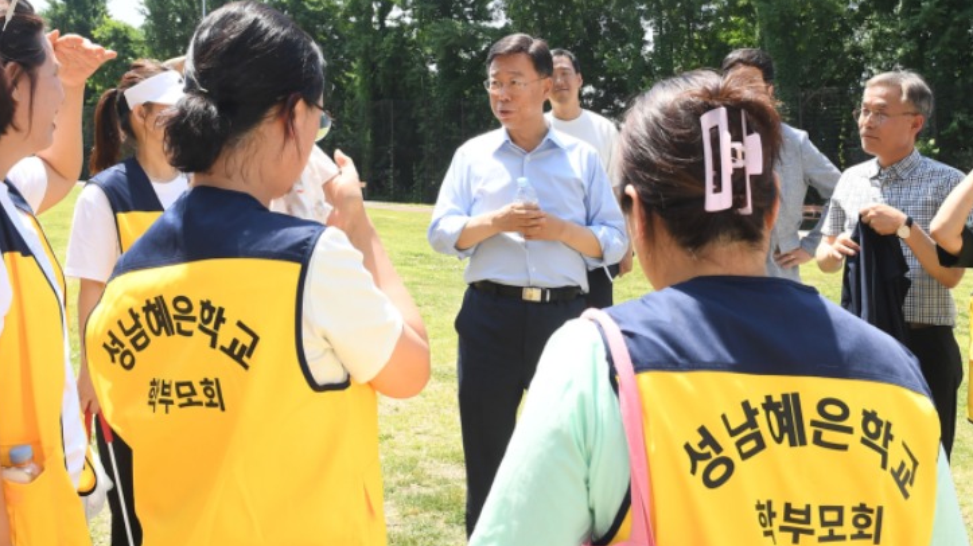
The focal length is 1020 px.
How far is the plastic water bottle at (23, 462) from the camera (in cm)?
214.3
